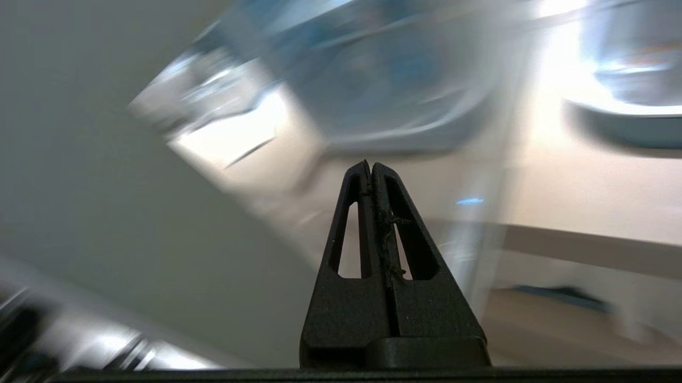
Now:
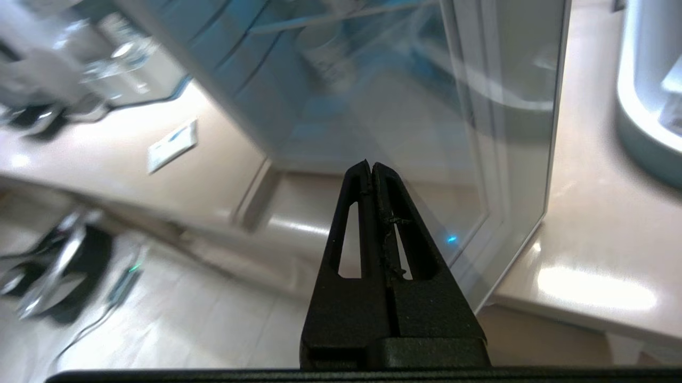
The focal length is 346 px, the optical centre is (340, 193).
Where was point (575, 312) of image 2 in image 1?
[521, 230]
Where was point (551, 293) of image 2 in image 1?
[506, 220]
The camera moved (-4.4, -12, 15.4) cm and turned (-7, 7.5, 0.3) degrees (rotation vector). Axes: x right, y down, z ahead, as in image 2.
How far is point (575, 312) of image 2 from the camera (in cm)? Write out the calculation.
Match in image 1: (521, 230)
Lens distortion: small
With the camera's turn undone = (521, 230) rotated by (7, -7.5, -0.3) degrees = (466, 186)
Parallax in y = 186 − 312 = -126 px
Pixels from centre = 186 − 193 = -7 px
Depth = (focal length × move down − pixels from centre × move ahead) ÷ parallax = (346 × (-12) − (-7) × 15.4) ÷ (-126) = (-4152 − (-107.8)) ÷ (-126) = -4044.2 ÷ (-126) = 32.1 cm
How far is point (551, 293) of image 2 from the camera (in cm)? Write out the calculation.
Match in image 1: (506, 220)
Lens distortion: small
With the camera's turn undone = (506, 220) rotated by (7, -7.5, -0.3) degrees = (453, 177)
Parallax in y = 177 − 293 = -116 px
Pixels from centre = 177 − 193 = -16 px
Depth = (focal length × move down − pixels from centre × move ahead) ÷ parallax = (346 × (-12) − (-16) × 15.4) ÷ (-116) = (-4152 − (-246.4)) ÷ (-116) = -3905.6 ÷ (-116) = 33.7 cm
